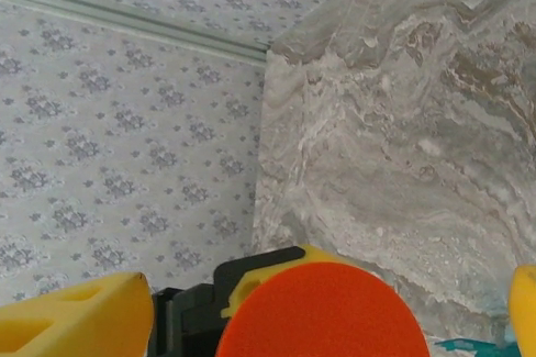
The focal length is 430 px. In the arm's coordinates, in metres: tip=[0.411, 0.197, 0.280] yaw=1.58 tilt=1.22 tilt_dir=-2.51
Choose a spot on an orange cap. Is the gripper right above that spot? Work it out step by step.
Orange cap: pixel (322, 327)
Going straight down, the gripper lands at: (392, 292)
Gap right in the image ≈ -0.010 m
Gap up in the image ≈ -0.007 m
Image right, in the arm's axes = (cos(yaw), sin(yaw)) = (cos(1.58), sin(1.58)) = (-0.009, 1.000)
Image up, in the arm's axes = (-sin(yaw), cos(yaw)) = (-1.000, -0.009)
Move = gap right × image right + gap up × image up = -0.010 × (-0.009, 1.000) + (-0.007) × (-1.000, -0.009) = (0.007, -0.010) m
Goal = tip + move = (0.411, 0.197) + (0.007, -0.010) = (0.418, 0.187) m
Distance to move = √(0.007² + (-0.010)²) = 0.012 m
Lined up (within 0.02 m)? 0.012 < 0.02, so yes
